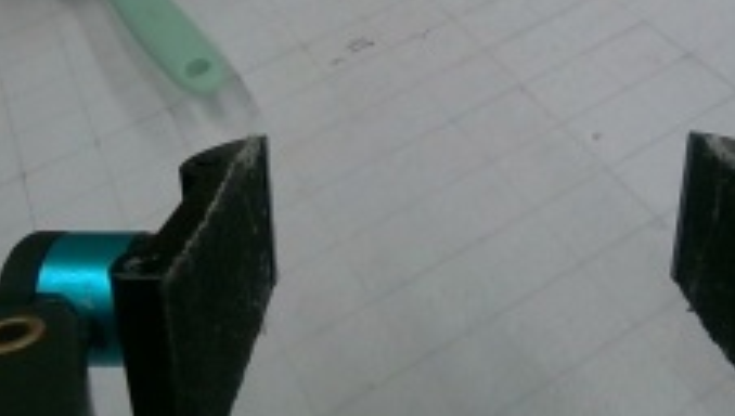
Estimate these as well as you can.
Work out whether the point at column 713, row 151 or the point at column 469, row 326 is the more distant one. The point at column 469, row 326 is further away.
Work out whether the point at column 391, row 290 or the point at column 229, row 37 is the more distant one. The point at column 229, row 37 is further away.
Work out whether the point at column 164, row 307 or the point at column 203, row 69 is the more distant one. The point at column 203, row 69 is further away.
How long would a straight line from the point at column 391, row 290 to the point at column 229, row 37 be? About 119mm apart.
